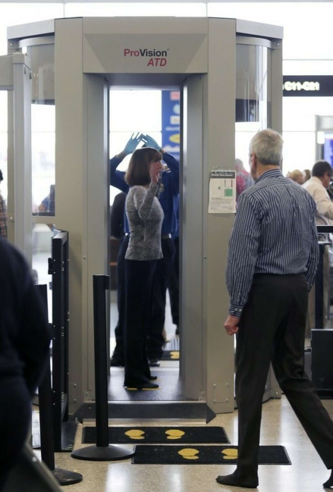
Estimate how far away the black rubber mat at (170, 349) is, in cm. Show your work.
Opposite edges: (174, 335), (174, 360)
Physical size ≈ 21.5 cm
Size in pixels = 360 − 335 = 25 px
Focal length ≈ 1660 px
Distance from the camera = focal length × physical size ÷ size in pixels = 1660 × 21.5 ÷ 25 = 1427.6 cm
